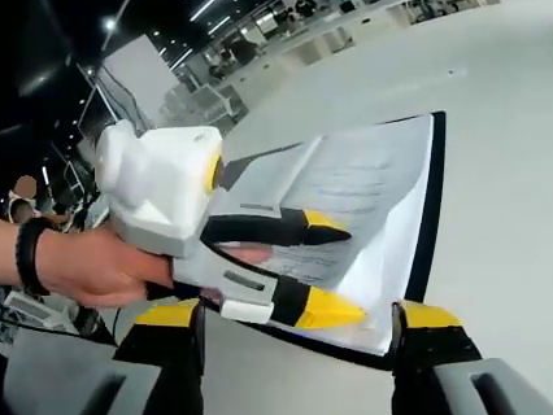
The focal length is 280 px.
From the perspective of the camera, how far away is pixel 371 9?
6.093ft

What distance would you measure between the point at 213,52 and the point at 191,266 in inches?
208.52

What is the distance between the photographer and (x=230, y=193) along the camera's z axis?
1.643 feet

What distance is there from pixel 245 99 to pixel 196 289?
9.999ft

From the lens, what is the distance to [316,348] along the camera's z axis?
19.2cm

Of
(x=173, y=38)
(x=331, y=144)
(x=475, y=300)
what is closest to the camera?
(x=475, y=300)

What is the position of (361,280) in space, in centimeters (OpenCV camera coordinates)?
(6.4, 5.7, 19.7)

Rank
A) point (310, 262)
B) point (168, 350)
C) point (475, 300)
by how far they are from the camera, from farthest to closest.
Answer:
point (310, 262) > point (475, 300) > point (168, 350)

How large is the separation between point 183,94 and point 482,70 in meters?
3.875

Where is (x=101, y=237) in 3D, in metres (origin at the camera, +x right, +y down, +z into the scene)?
(-0.123, 0.024, 0.165)

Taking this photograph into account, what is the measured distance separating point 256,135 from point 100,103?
43.2cm

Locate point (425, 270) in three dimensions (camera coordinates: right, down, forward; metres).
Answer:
(0.111, 0.050, 0.182)

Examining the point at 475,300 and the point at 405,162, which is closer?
the point at 475,300

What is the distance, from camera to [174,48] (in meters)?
4.207

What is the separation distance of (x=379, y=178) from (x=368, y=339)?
176 millimetres

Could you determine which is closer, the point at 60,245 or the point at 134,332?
the point at 134,332

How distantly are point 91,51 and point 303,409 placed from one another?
5086mm

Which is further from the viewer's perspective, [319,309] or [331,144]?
[331,144]

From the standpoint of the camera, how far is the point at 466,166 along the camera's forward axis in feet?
0.732

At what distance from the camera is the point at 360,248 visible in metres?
0.226

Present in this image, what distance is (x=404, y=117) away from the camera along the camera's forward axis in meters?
0.351

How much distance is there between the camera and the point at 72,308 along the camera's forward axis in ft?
3.990

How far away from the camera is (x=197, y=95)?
331.7 cm
